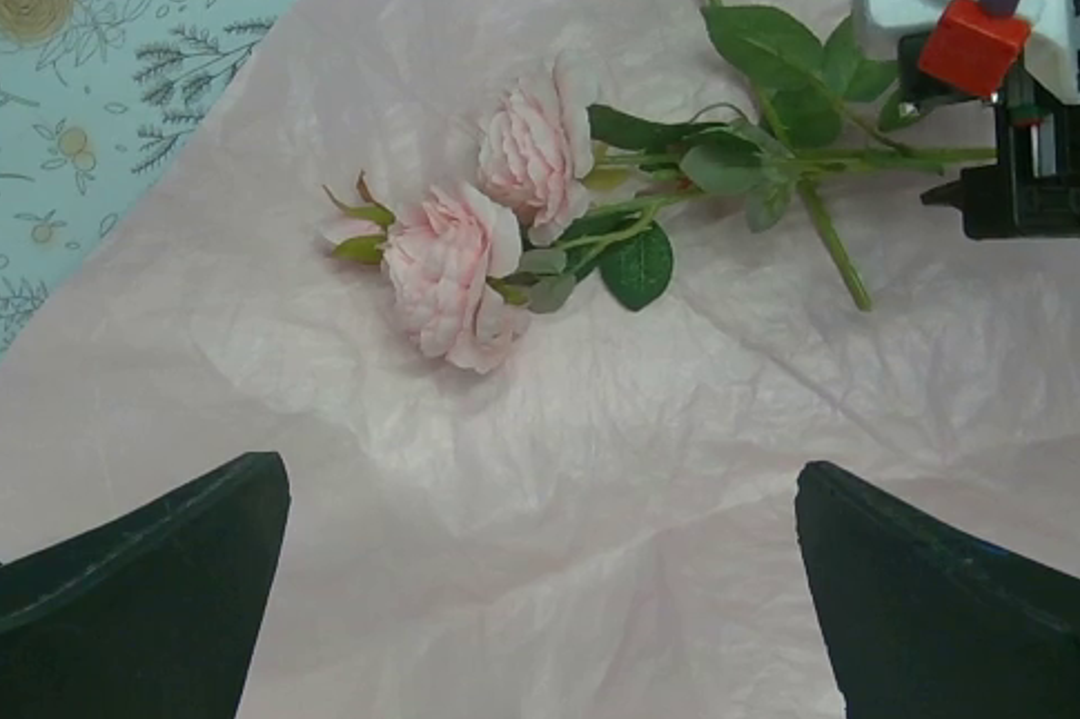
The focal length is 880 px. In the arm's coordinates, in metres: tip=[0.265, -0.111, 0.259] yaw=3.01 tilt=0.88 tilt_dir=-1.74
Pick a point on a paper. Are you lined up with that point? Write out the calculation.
Paper: at (542, 602)
Where the gripper would land if lowered straight down: (520, 411)
Error right in the image ~ 0.009 m
Error up in the image ~ -0.083 m
Image right, in the arm's axes = (cos(yaw), sin(yaw)) = (cos(3.01), sin(3.01)) = (-0.991, 0.131)
Image up, in the arm's axes = (-sin(yaw), cos(yaw)) = (-0.131, -0.991)
Move = error right * image right + error up * image up = 0.009 * (-0.991, 0.131) + (-0.083) * (-0.131, -0.991) = (0.002, 0.083) m
New position = tip + move = (0.265, -0.111) + (0.002, 0.083) = (0.267, -0.028) m
Length of the move = sqrt(0.002**2 + 0.083**2) = 0.083 m
Lined up (within 0.02 m)? 0.083 >= 0.02, so no
